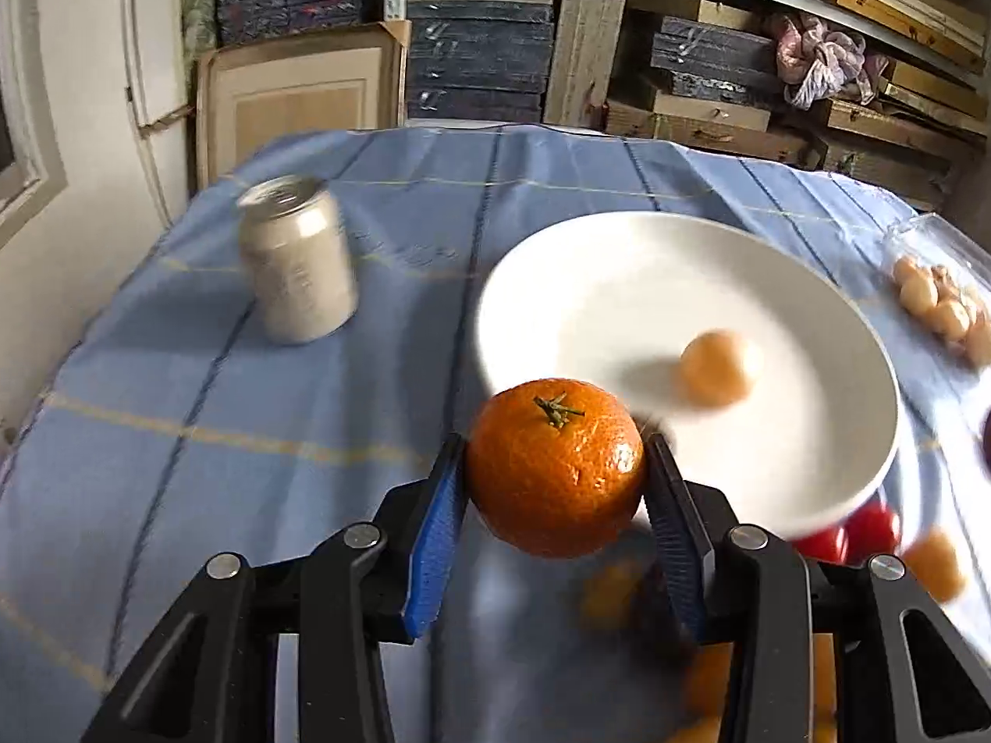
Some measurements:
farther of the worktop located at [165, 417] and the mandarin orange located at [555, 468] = worktop
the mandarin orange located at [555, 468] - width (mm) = 43
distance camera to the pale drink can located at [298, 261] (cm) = 23.7
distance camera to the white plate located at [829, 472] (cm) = 21.8
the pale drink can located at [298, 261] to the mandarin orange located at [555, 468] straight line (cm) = 20.8
